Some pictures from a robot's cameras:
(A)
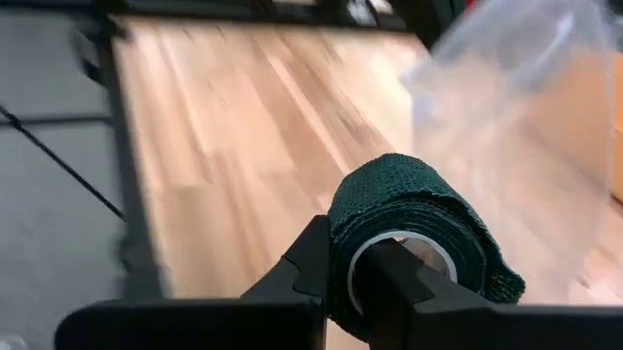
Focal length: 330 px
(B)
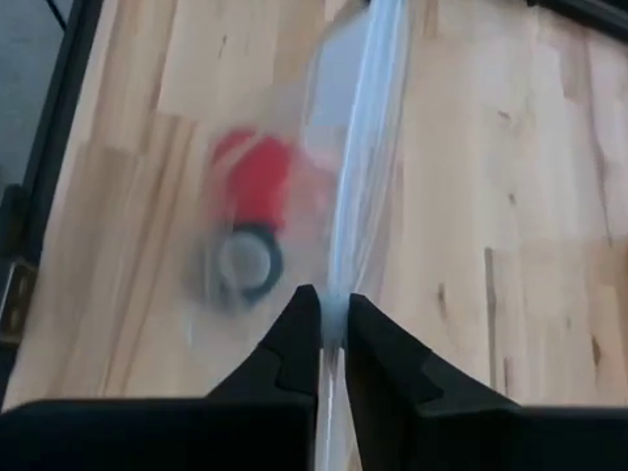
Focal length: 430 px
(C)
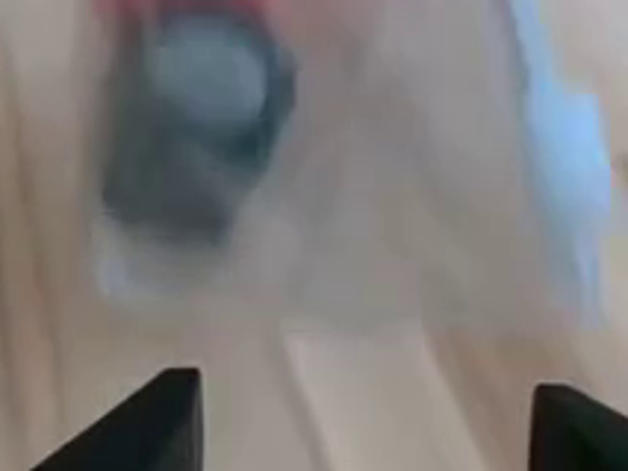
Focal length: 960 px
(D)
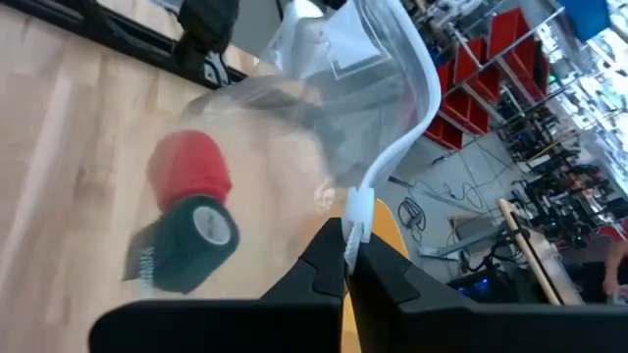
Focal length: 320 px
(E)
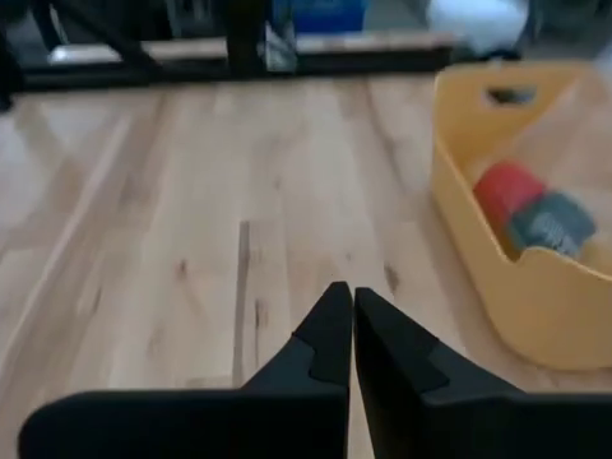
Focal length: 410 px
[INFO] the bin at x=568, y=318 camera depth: 24.1 centimetres
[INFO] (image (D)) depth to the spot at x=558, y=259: 239.8 centimetres
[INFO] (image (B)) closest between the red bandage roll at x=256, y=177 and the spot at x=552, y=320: the red bandage roll at x=256, y=177
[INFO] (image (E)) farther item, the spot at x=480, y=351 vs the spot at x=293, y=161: the spot at x=293, y=161
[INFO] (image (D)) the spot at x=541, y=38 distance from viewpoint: 252.7 centimetres
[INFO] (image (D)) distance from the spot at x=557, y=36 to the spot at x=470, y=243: 180.9 centimetres
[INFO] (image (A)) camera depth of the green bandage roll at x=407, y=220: 8.7 centimetres
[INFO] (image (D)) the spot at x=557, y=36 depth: 251.8 centimetres
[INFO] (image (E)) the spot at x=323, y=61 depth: 65.1 centimetres
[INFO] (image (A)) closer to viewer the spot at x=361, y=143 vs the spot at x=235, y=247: the spot at x=235, y=247
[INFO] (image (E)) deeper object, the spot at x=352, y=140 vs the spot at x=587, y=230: the spot at x=352, y=140
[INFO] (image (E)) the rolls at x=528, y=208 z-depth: 34.1 centimetres
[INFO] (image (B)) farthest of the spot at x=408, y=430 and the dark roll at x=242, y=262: the dark roll at x=242, y=262
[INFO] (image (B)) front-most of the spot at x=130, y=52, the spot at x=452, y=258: the spot at x=130, y=52
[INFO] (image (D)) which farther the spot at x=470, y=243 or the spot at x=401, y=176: the spot at x=401, y=176
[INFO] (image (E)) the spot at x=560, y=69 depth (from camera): 38.7 centimetres
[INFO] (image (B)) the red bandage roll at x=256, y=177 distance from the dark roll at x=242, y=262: 6.5 centimetres
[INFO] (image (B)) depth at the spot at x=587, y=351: 42.6 centimetres
